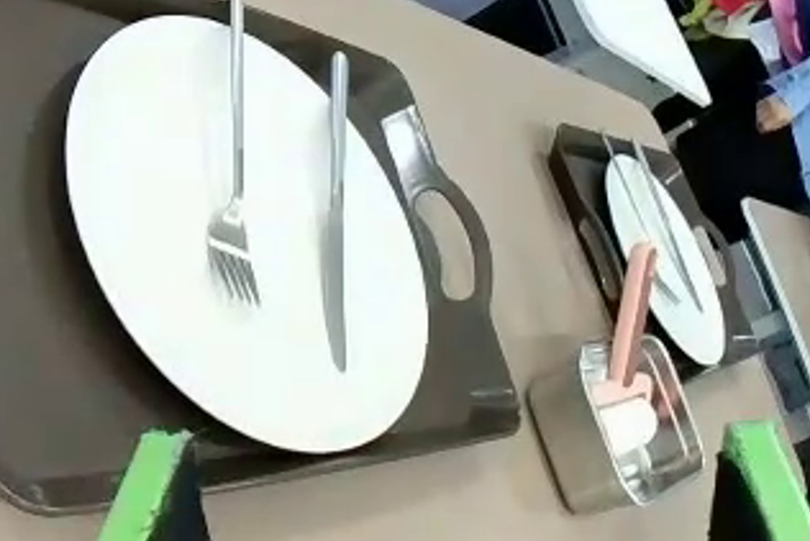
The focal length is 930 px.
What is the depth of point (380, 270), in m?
0.570
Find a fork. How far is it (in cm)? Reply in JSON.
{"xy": [229, 242], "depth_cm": 48.4}
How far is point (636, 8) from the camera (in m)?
1.615
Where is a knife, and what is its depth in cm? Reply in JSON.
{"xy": [337, 70], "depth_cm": 61.2}
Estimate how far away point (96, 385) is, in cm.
38.8
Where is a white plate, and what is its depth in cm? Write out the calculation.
Pixel: (149, 116)
Opposite edges: (126, 31), (365, 441)
Size in the image = √((365 − 126)² + (441 − 31)²) = 475 px
Real size ≈ 25.4 cm
Depth = focal length × real size / size in the image = 930 × 25.4 / 475 = 49.7 cm
